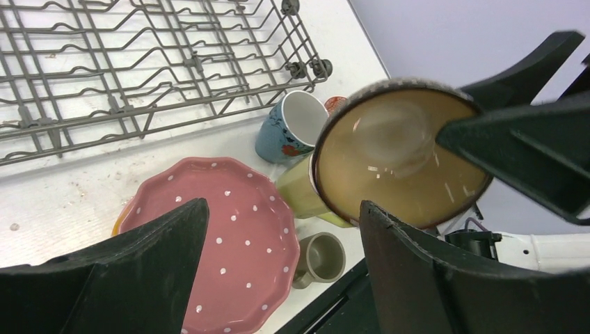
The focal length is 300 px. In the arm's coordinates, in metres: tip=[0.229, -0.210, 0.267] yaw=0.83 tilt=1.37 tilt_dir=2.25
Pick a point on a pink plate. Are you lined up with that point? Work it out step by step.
Pink plate: at (250, 248)
Where the gripper would land if lowered straight down: (164, 262)
Gap right in the picture ≈ 0.083 m
Gap up in the picture ≈ 0.018 m
Picture right, in the arm's axes = (cos(yaw), sin(yaw)) = (cos(0.83), sin(0.83)) = (0.675, 0.738)
Picture up, in the arm's axes = (-sin(yaw), cos(yaw)) = (-0.738, 0.675)
Move = gap right × picture right + gap up × picture up = 0.083 × (0.675, 0.738) + 0.018 × (-0.738, 0.675) = (0.043, 0.073) m
New position = tip + move = (0.229, -0.210) + (0.043, 0.073) = (0.272, -0.137) m
Length of the move = √(0.043² + 0.073²) = 0.085 m
Lined up (within 0.02 m)? 0.085 ≥ 0.02, so no
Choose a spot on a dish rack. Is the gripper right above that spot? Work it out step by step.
Dish rack: at (124, 69)
Where the gripper would land if lowered straight down: (164, 262)
Gap right in the picture ≈ -0.094 m
Gap up in the picture ≈ 0.232 m
Picture right, in the arm's axes = (cos(yaw), sin(yaw)) = (cos(0.83), sin(0.83)) = (0.675, 0.738)
Picture up, in the arm's axes = (-sin(yaw), cos(yaw)) = (-0.738, 0.675)
Move = gap right × picture right + gap up × picture up = -0.094 × (0.675, 0.738) + 0.232 × (-0.738, 0.675) = (-0.235, 0.087) m
New position = tip + move = (0.229, -0.210) + (-0.235, 0.087) = (-0.006, -0.123) m
Length of the move = √((-0.235)² + 0.087²) = 0.251 m
Lined up (within 0.02 m)? 0.251 ≥ 0.02, so no
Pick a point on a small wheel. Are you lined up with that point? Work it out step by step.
Small wheel: at (320, 73)
Where the gripper would land if lowered straight down: (164, 262)
Gap right in the picture ≈ 0.164 m
Gap up in the picture ≈ 0.294 m
Picture right, in the arm's axes = (cos(yaw), sin(yaw)) = (cos(0.83), sin(0.83)) = (0.675, 0.738)
Picture up, in the arm's axes = (-sin(yaw), cos(yaw)) = (-0.738, 0.675)
Move = gap right × picture right + gap up × picture up = 0.164 × (0.675, 0.738) + 0.294 × (-0.738, 0.675) = (-0.106, 0.319) m
New position = tip + move = (0.229, -0.210) + (-0.106, 0.319) = (0.123, 0.109) m
Length of the move = √((-0.106)² + 0.319²) = 0.336 m
Lined up (within 0.02 m)? 0.336 ≥ 0.02, so no
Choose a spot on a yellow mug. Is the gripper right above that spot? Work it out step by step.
Yellow mug: at (296, 187)
Where the gripper would land if lowered straight down: (164, 262)
Gap right in the picture ≈ 0.124 m
Gap up in the picture ≈ 0.093 m
Picture right, in the arm's axes = (cos(yaw), sin(yaw)) = (cos(0.83), sin(0.83)) = (0.675, 0.738)
Picture up, in the arm's axes = (-sin(yaw), cos(yaw)) = (-0.738, 0.675)
Move = gap right × picture right + gap up × picture up = 0.124 × (0.675, 0.738) + 0.093 × (-0.738, 0.675) = (0.015, 0.154) m
New position = tip + move = (0.229, -0.210) + (0.015, 0.154) = (0.244, -0.056) m
Length of the move = √(0.015² + 0.154²) = 0.155 m
Lined up (within 0.02 m)? 0.155 ≥ 0.02, so no
